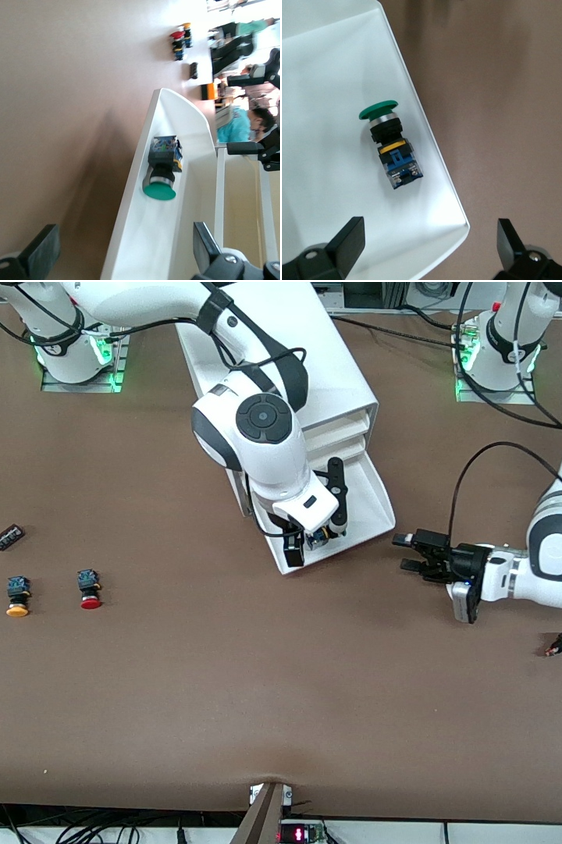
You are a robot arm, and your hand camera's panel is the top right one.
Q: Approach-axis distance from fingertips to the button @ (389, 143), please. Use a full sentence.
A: To be level with the button @ (389, 143), the gripper must still advance 4.8 cm.
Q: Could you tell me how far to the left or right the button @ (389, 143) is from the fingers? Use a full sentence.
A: Laterally, the button @ (389, 143) lies away from the gripper tips by 4.2 cm to the left.
